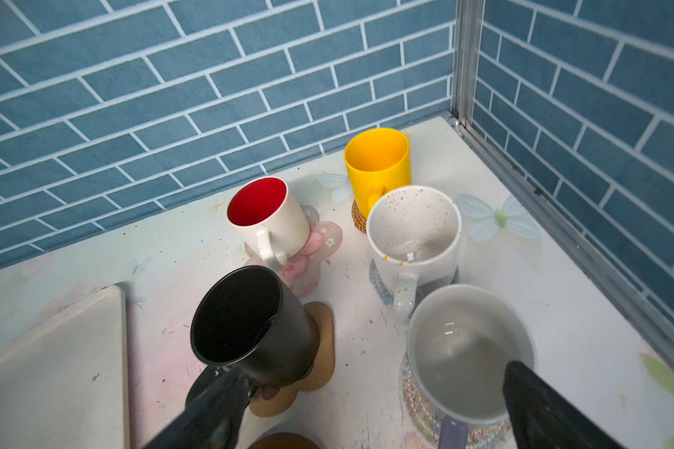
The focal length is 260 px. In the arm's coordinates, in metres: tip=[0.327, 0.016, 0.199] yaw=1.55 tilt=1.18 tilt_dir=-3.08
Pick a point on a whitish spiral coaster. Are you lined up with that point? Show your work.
Whitish spiral coaster: pixel (412, 398)
Where the gripper would land if it went straight down: (409, 430)
Gap right in the image: about 0.006 m
Gap up in the image: about 0.022 m
Image right, in the arm's axes = (cos(yaw), sin(yaw)) = (cos(1.55), sin(1.55)) = (0.021, 1.000)
Image up, in the arm's axes = (-sin(yaw), cos(yaw)) = (-1.000, 0.021)
Move = gap right * image right + gap up * image up = 0.006 * (0.021, 1.000) + 0.022 * (-1.000, 0.021) = (-0.022, 0.006) m
Goal = tip + move = (0.327, 0.016) + (-0.022, 0.006) = (0.305, 0.022) m
Length of the move = sqrt((-0.022)^2 + 0.006^2) = 0.023 m
Lined up (within 0.02 m)? 0.023 >= 0.02, so no
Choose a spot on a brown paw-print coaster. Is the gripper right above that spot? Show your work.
Brown paw-print coaster: pixel (324, 349)
Where the gripper would land if it went straight down: (409, 430)
Gap right in the image: about -0.087 m
Gap up in the image: about 0.067 m
Image right, in the arm's axes = (cos(yaw), sin(yaw)) = (cos(1.55), sin(1.55)) = (0.021, 1.000)
Image up, in the arm's axes = (-sin(yaw), cos(yaw)) = (-1.000, 0.021)
Move = gap right * image right + gap up * image up = -0.087 * (0.021, 1.000) + 0.067 * (-1.000, 0.021) = (-0.069, -0.086) m
Goal = tip + move = (0.327, 0.016) + (-0.069, -0.086) = (0.258, -0.070) m
Length of the move = sqrt((-0.069)^2 + (-0.086)^2) = 0.110 m
Lined up (within 0.02 m)? 0.110 >= 0.02, so no
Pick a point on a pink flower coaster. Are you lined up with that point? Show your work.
Pink flower coaster: pixel (316, 242)
Where the gripper would land if it went straight down: (409, 430)
Gap right in the image: about -0.118 m
Gap up in the image: about 0.209 m
Image right, in the arm's axes = (cos(yaw), sin(yaw)) = (cos(1.55), sin(1.55)) = (0.021, 1.000)
Image up, in the arm's axes = (-sin(yaw), cos(yaw)) = (-1.000, 0.021)
Move = gap right * image right + gap up * image up = -0.118 * (0.021, 1.000) + 0.209 * (-1.000, 0.021) = (-0.211, -0.114) m
Goal = tip + move = (0.327, 0.016) + (-0.211, -0.114) = (0.116, -0.098) m
Length of the move = sqrt((-0.211)^2 + (-0.114)^2) = 0.240 m
Lined up (within 0.02 m)? 0.240 >= 0.02, so no
